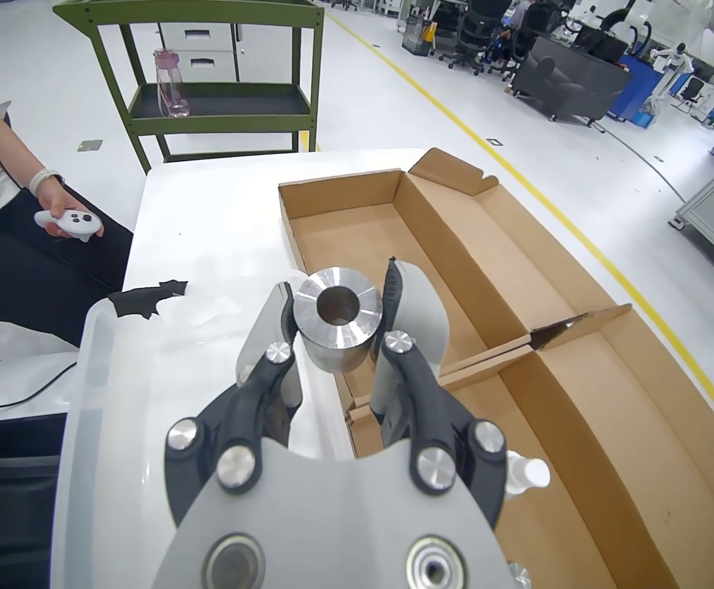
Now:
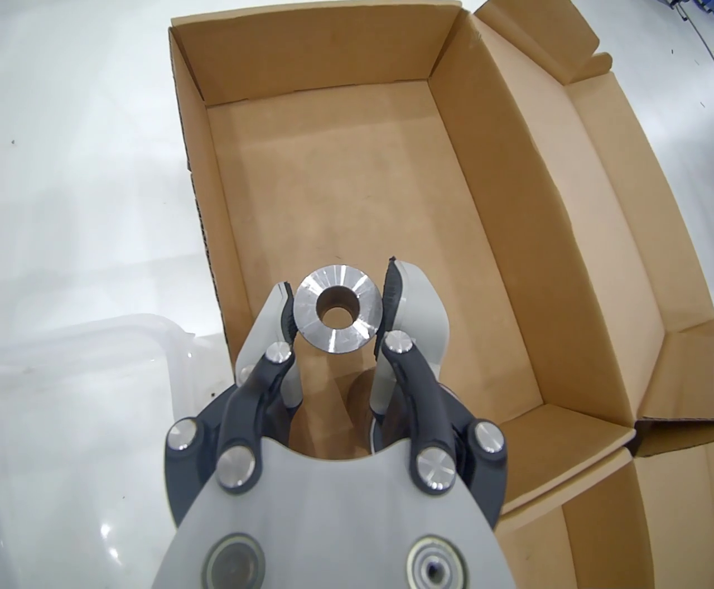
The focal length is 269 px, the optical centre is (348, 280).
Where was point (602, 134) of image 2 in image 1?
[501, 216]
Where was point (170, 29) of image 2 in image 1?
[278, 187]
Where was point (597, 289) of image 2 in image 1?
[485, 273]
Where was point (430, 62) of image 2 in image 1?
[393, 194]
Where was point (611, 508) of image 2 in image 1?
[543, 397]
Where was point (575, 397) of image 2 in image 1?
[499, 337]
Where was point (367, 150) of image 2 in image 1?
[366, 234]
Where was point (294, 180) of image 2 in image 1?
[330, 249]
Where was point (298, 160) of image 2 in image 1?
[331, 240]
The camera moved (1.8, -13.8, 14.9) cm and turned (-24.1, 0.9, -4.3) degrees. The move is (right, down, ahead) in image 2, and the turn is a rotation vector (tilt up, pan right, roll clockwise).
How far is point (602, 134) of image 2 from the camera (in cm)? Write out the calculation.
Match in image 1: (501, 216)
Lens distortion: too large to triangulate
Depth by eye: about 27.9 cm
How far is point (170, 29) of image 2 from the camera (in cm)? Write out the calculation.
Match in image 1: (278, 187)
Lens distortion: too large to triangulate
Depth by eye: about 15.2 cm
